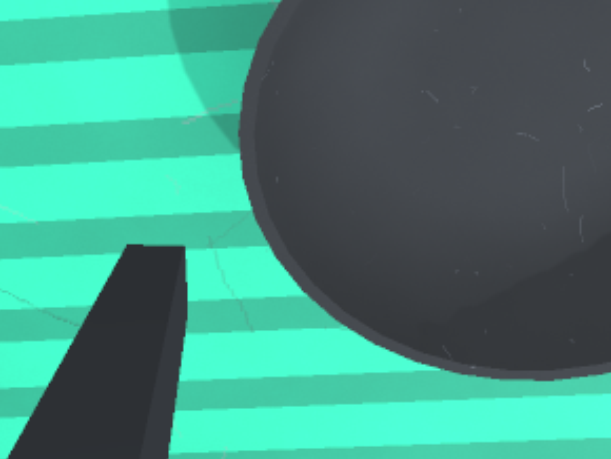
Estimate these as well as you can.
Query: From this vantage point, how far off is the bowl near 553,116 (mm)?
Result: Approx. 238 millimeters.
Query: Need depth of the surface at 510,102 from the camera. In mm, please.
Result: Approx. 237 millimeters.
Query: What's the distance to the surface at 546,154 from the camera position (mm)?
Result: Approx. 244 millimeters.
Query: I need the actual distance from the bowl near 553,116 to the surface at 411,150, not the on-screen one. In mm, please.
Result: Approx. 31 millimeters.
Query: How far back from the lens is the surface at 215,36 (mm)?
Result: Approx. 237 millimeters.
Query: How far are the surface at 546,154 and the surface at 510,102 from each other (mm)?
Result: Approx. 15 millimeters.
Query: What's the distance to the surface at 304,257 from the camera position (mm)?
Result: Approx. 237 millimeters.
